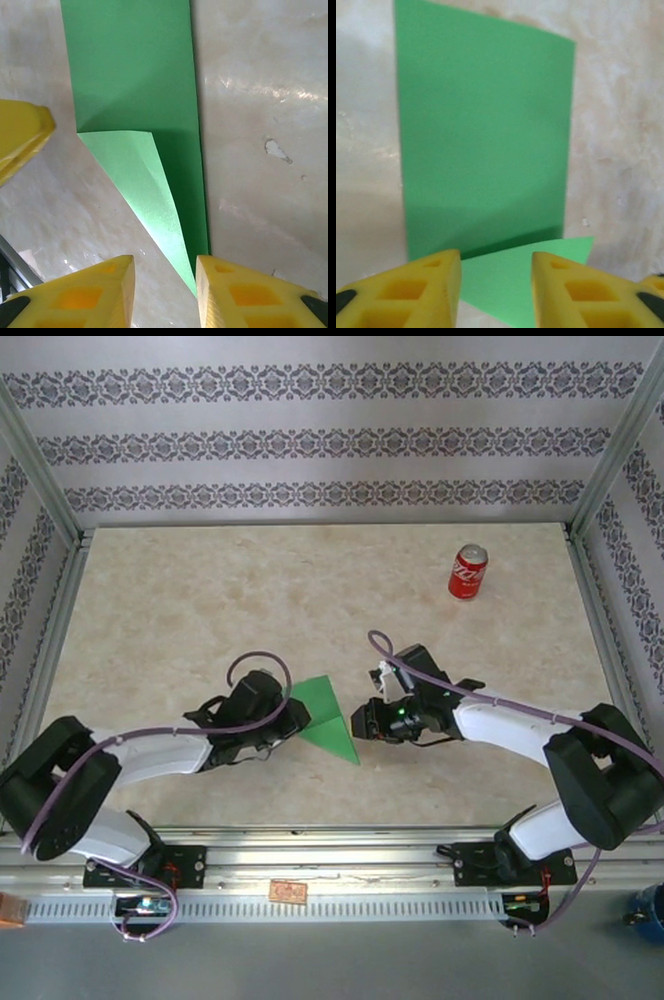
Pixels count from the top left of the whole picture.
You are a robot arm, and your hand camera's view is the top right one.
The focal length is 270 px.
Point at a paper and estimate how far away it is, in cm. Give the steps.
Pixel: (485, 136)
Edge pixels: (484, 15), (490, 251)
Apparent size = √((490 - 484)² + (251 - 15)²) = 236 px
Real size ≈ 10.8 cm
Distance = focal length · real size / apparent size = 270 · 10.8 / 236 = 12.4 cm
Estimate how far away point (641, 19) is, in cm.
20.0
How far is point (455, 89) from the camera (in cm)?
10.8
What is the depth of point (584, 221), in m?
0.190
